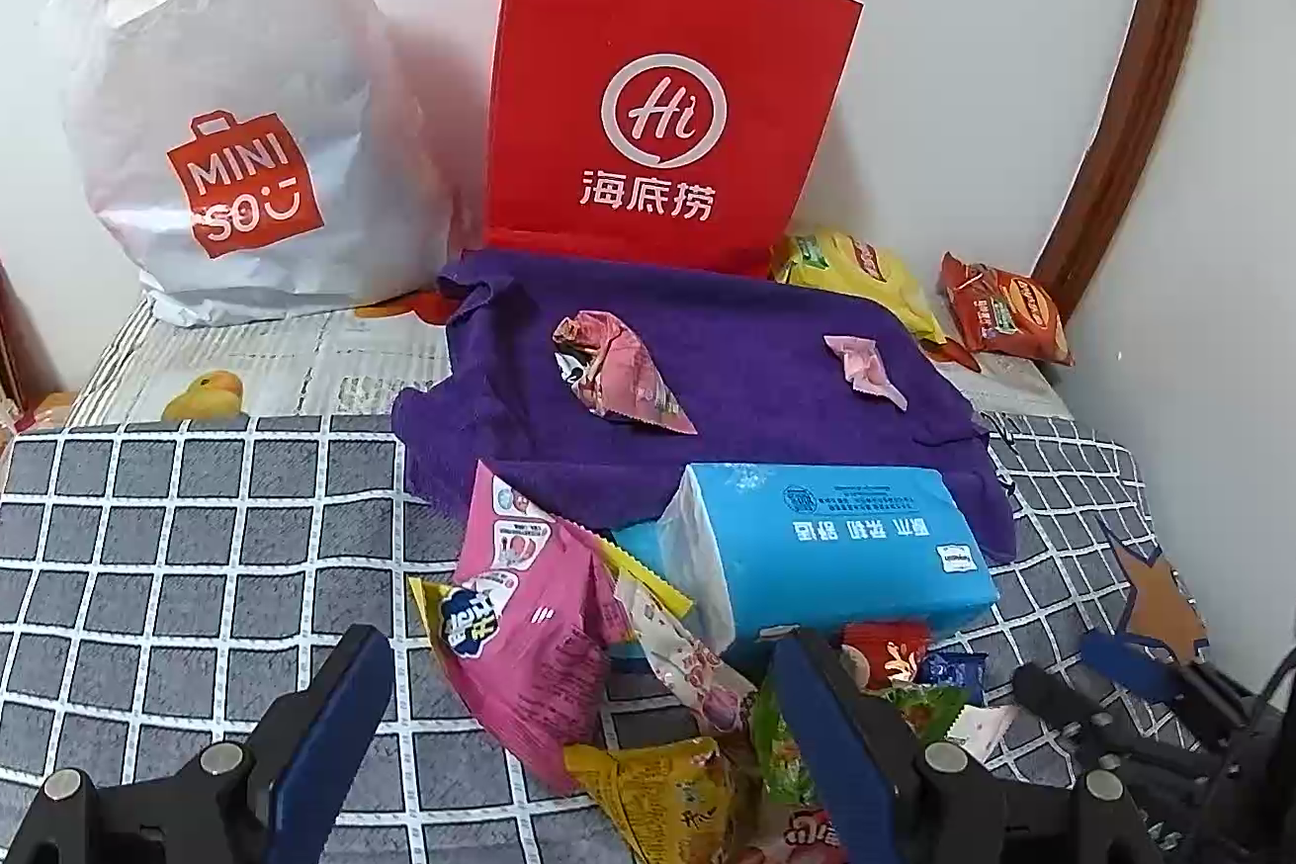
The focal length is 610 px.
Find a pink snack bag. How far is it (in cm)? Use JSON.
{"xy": [535, 640], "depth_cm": 20.7}
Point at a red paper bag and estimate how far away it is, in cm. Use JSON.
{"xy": [663, 106], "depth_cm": 34.6}
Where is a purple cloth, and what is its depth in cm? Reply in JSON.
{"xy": [742, 383], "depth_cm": 40.5}
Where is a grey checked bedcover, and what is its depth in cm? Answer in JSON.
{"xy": [199, 580], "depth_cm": 24.8}
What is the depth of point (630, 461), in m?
0.337
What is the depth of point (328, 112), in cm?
27.8
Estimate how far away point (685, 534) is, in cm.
27.4
